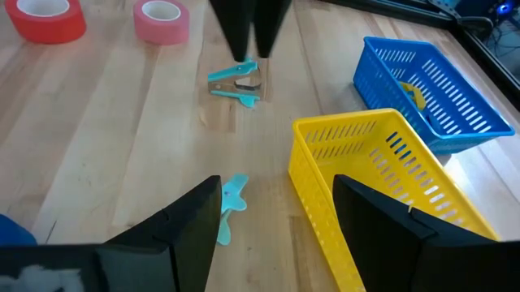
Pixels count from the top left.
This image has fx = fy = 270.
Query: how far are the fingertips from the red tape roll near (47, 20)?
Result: ~0.290 meters
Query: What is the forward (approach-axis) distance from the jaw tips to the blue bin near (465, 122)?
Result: ~0.198 meters
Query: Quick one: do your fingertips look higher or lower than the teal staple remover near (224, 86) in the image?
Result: lower
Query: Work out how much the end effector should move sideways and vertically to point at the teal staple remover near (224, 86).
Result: left 0.048 meters and up 0.013 meters
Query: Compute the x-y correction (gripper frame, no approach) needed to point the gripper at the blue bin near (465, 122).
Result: right 0.229 meters and down 0.028 meters
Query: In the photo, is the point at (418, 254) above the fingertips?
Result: no
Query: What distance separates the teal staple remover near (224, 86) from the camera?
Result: ~0.289 meters
